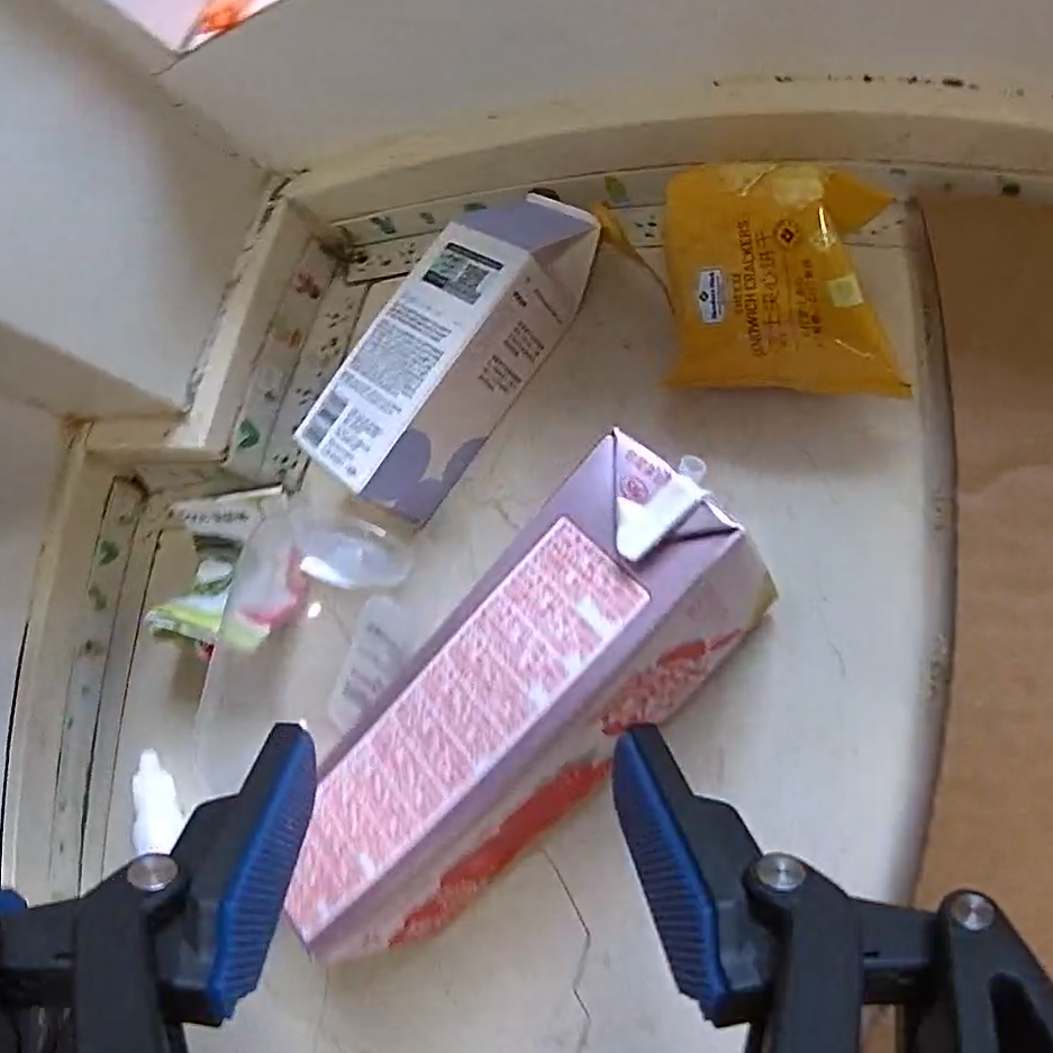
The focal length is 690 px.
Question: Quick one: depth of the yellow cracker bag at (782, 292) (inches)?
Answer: 5.5

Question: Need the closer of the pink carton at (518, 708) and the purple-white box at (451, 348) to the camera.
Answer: pink carton

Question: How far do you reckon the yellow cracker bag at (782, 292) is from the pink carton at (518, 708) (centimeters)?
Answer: 11.1

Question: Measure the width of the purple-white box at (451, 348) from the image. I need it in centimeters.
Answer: 4.7

